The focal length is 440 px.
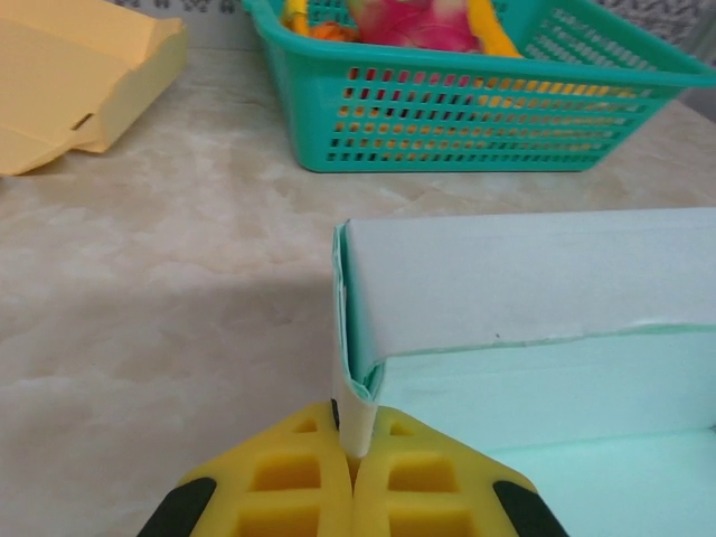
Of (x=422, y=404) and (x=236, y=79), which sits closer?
(x=422, y=404)

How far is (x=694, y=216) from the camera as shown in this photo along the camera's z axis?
96mm

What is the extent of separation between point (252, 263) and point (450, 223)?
185 millimetres

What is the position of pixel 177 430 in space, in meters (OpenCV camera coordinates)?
(-0.074, 0.067, 0.186)

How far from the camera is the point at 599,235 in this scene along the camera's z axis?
89 mm

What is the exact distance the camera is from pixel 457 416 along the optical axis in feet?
0.443

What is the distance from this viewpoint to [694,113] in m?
0.579

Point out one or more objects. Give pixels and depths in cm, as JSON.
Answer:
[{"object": "box", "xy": [526, 281], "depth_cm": 7.8}]

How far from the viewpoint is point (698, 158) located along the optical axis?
0.481 m

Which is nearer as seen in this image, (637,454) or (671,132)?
(637,454)

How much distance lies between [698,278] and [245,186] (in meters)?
0.271

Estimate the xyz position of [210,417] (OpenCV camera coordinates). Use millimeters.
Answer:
(-61, 64, 192)

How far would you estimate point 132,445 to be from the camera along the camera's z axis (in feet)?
0.586

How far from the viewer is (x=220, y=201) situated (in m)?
0.291

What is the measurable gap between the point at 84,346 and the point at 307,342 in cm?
10.5

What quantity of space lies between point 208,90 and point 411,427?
391 mm

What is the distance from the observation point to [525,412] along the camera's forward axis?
0.448 feet

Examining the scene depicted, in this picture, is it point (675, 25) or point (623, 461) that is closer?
point (623, 461)
